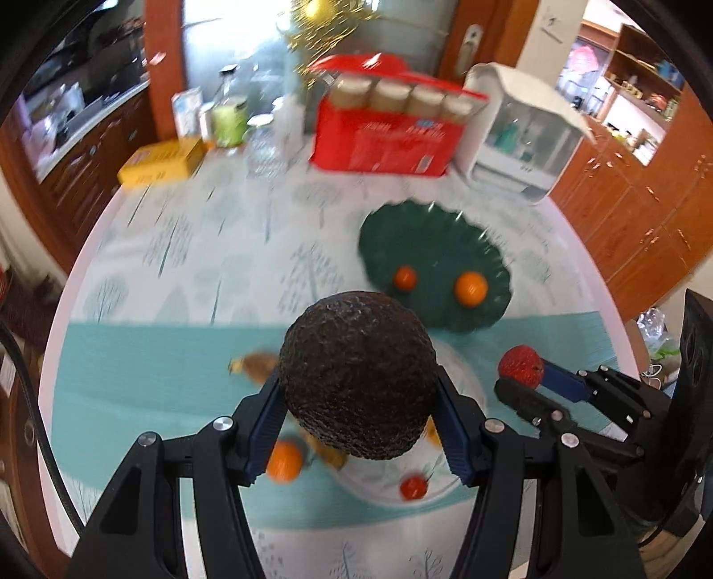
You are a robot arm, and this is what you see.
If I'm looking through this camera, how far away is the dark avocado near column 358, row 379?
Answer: 8.0 centimeters
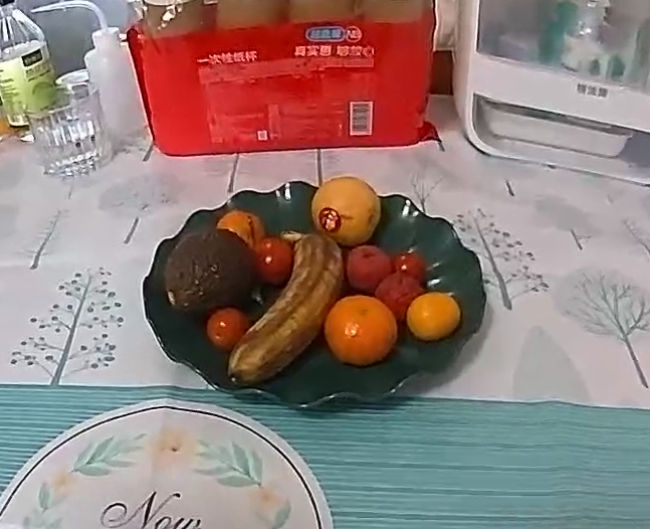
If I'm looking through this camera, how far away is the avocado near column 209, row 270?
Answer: 39.7 centimeters
